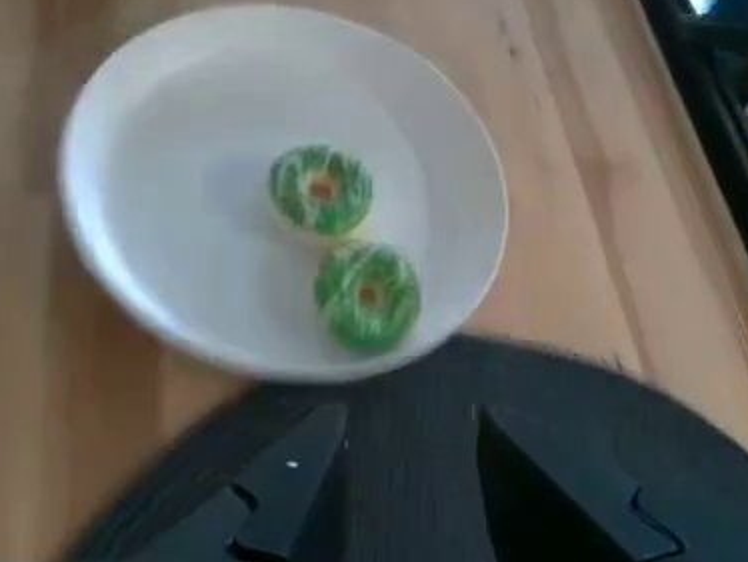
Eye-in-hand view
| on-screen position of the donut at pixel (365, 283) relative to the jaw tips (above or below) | Above |
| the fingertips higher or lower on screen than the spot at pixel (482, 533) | Higher |
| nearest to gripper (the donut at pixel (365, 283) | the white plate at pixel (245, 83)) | The donut |
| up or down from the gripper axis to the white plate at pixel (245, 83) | Up |
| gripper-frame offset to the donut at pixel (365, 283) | 9 mm left, then 26 mm down, then 166 mm forward |
